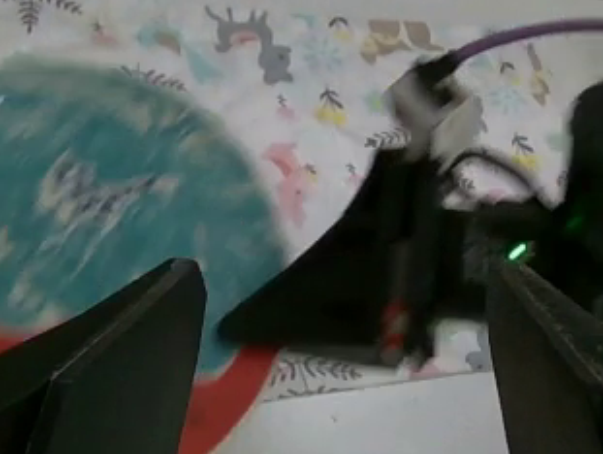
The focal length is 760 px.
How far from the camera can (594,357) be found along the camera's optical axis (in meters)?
0.089

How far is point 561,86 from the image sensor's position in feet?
2.535

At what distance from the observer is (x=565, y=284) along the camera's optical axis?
30.8 cm

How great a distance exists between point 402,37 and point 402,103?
35.8 centimetres

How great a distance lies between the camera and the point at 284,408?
544 millimetres

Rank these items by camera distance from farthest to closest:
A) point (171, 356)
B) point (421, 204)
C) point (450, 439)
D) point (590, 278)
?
point (450, 439) > point (421, 204) > point (590, 278) > point (171, 356)

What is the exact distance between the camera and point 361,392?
0.567m

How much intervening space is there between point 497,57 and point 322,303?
493 millimetres

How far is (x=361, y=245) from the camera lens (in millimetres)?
359

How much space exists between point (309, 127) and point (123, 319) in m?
0.548

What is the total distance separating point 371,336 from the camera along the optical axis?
33.5 cm

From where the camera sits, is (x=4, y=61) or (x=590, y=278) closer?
(x=590, y=278)

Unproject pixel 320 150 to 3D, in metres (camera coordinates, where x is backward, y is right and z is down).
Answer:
(-0.643, 0.017, -0.065)

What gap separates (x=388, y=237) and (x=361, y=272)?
0.023 metres

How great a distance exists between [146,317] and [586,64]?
0.790 m

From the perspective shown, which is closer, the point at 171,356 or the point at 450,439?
the point at 171,356

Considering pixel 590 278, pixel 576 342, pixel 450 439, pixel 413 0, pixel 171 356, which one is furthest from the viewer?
pixel 413 0

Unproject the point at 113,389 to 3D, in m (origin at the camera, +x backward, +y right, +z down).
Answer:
(-0.101, -0.024, 0.021)

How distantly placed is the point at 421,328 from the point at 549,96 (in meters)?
0.498

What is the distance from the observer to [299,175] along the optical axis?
0.625 meters

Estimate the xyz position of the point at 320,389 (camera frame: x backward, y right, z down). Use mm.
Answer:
(-558, 15, 117)

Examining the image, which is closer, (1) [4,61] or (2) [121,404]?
(2) [121,404]

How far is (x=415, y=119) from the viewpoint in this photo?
0.387m
